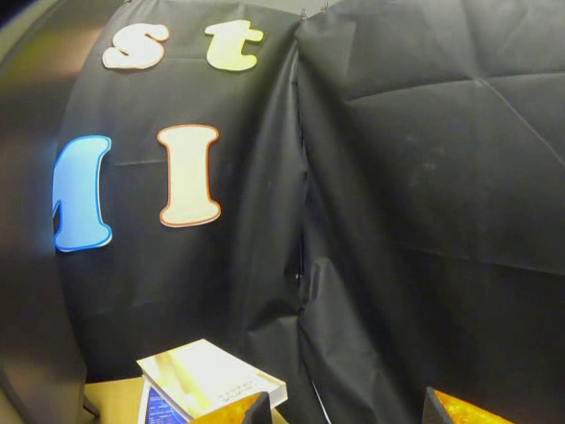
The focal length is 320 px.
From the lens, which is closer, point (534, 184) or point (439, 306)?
point (534, 184)

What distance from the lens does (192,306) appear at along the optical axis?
28.71 inches

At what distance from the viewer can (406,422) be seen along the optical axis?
52.3 centimetres

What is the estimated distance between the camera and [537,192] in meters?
0.338

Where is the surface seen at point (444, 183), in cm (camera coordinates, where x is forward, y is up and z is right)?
(47.2, 6.7, 27.1)

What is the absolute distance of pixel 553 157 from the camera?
317mm

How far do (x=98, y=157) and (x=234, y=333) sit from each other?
62.5 cm

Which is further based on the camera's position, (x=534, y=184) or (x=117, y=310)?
(x=117, y=310)

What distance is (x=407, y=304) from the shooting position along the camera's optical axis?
1.758ft

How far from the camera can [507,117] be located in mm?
379

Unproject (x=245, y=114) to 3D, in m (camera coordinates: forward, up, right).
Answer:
(0.860, 0.325, -0.118)

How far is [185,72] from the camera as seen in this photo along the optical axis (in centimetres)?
76.4

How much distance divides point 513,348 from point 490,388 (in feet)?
0.358

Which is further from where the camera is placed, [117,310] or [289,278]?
[289,278]

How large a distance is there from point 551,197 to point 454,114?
233 mm

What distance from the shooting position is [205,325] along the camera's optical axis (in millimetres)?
740

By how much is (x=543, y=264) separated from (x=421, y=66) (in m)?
0.481
